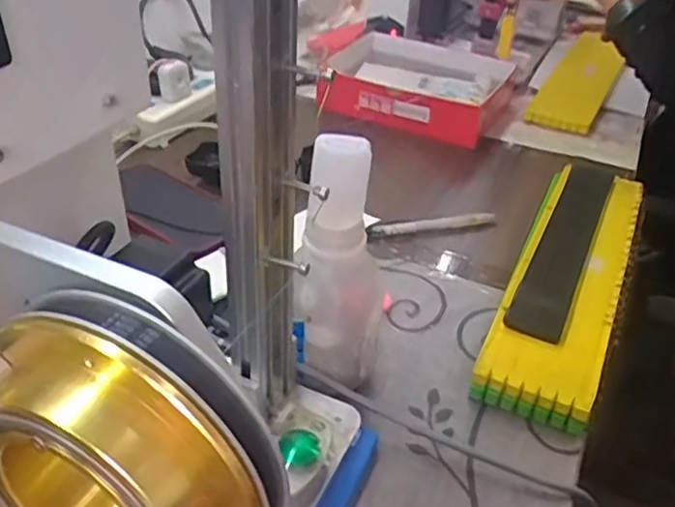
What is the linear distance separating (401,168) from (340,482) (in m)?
0.447

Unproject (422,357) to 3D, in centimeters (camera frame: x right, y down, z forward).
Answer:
(6.3, 7.7, 49.3)

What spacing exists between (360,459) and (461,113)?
1.412 ft

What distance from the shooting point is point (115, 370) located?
7.93 inches

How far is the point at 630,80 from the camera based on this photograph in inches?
27.11

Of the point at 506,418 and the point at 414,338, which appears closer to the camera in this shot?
the point at 506,418

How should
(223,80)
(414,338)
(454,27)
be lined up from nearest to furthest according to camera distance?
(223,80)
(414,338)
(454,27)

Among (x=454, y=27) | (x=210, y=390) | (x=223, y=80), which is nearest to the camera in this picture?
(x=210, y=390)

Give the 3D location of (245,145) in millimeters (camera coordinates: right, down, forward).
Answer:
(-42, -49, 305)

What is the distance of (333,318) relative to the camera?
418 mm

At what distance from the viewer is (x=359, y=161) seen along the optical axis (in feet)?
1.252

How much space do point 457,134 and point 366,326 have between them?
1.247 ft

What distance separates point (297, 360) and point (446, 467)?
116 mm

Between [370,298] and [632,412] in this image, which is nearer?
[370,298]

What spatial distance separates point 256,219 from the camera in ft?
1.080

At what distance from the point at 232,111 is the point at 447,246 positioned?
344mm

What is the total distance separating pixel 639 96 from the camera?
0.714 metres

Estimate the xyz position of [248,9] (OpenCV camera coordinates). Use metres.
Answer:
(-0.036, -0.097, 0.265)

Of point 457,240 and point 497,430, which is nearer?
point 497,430

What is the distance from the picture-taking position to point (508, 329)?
479mm

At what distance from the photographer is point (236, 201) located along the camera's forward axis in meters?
0.326

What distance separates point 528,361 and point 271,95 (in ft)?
0.869

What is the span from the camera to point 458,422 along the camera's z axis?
446 mm
